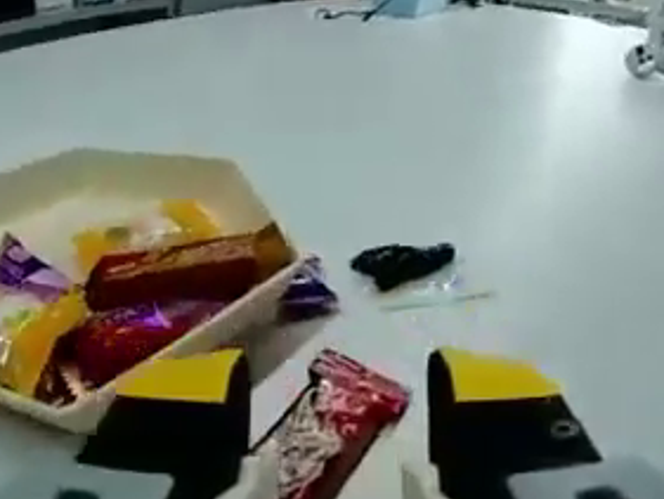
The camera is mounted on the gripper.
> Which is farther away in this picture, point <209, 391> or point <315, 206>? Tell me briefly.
Point <315, 206> lies farther out.
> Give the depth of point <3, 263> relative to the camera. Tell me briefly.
It's about 20.2 cm away.
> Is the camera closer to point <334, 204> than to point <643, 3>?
Yes
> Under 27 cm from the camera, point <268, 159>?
No
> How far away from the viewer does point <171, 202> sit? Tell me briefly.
I'd estimate 25.7 cm.
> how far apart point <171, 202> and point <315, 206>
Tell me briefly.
9.2 cm or so.
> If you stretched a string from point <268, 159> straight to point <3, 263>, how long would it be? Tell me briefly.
Estimated: 21.7 cm.
